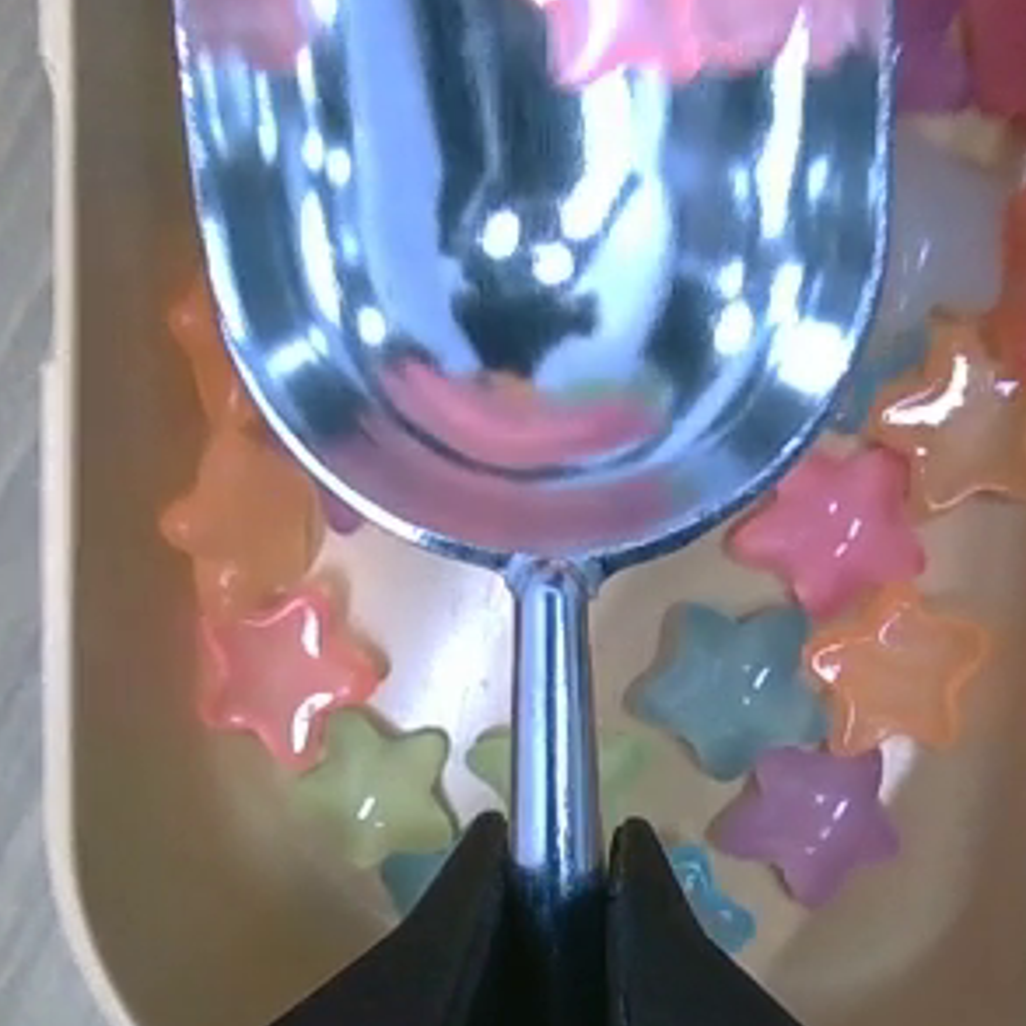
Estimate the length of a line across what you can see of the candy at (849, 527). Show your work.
Real size ≈ 2.0 cm
Opposite edges: (788, 593), (906, 468)
Size in pixels = sqrt((906 - 788)^2 + (593 - 468)^2) = 172 px
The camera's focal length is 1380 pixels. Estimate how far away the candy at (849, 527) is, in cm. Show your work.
Distance from the camera = focal length * real size / size in pixels = 1380 * 2.0 / 172 = 16.0 cm
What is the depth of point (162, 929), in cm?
15.5
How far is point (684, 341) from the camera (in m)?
0.125
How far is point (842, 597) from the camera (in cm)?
16.6
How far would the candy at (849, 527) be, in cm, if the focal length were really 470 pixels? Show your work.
Distance from the camera = focal length * real size / size in pixels = 470 * 2.0 / 172 = 5.5 cm
